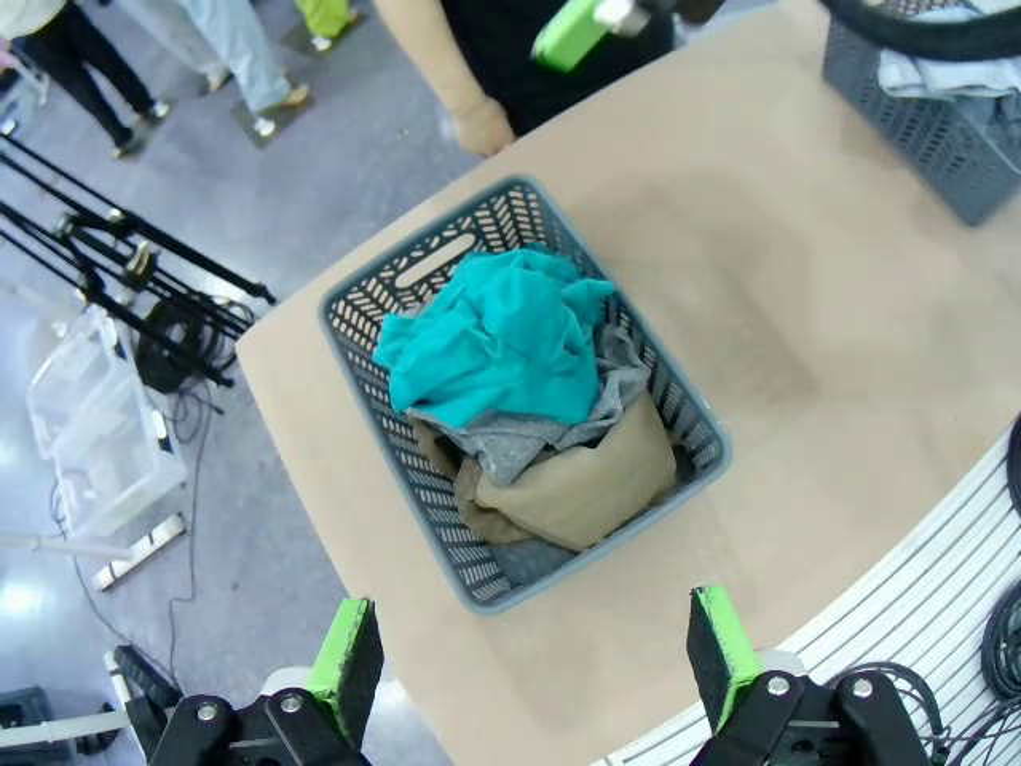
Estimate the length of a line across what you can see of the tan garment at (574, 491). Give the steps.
Physical size ≈ 13.7 cm
Edge pixels: (515, 521), (669, 443)
Size in the image = sqrt((669 - 515)^2 + (521 - 443)^2) = 173 px
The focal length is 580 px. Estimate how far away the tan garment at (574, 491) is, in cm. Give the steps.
Depth = focal length * physical size / size in the image = 580 * 13.7 / 173 = 45.9 cm
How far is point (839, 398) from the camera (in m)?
0.49
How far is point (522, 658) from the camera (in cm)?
49.2
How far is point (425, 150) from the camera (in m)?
1.72
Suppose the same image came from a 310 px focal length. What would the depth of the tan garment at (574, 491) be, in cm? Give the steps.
Depth = focal length * physical size / size in the image = 310 * 13.7 / 173 = 24.5 cm
